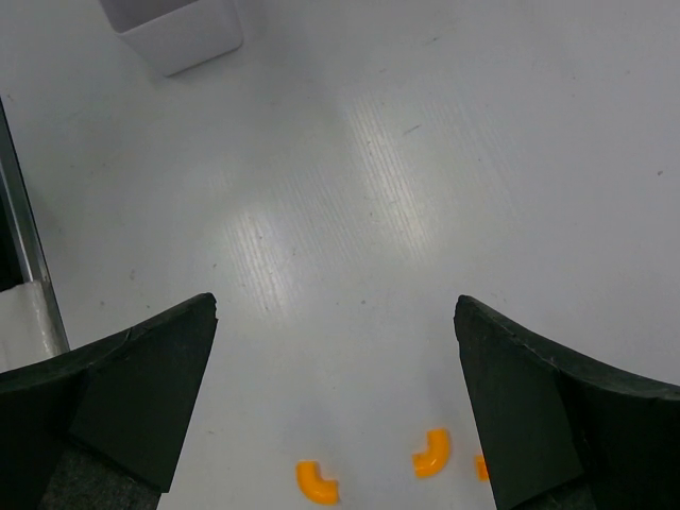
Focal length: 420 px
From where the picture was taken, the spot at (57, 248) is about 41.2 cm away.
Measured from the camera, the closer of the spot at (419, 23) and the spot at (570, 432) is the spot at (570, 432).
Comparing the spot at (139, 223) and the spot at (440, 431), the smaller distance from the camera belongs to the spot at (440, 431).
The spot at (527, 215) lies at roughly 35.3 cm from the camera.
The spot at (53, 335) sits 39.9 cm from the camera.
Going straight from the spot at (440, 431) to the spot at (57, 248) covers 40.2 cm.
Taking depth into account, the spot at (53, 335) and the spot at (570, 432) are 46.3 cm apart.
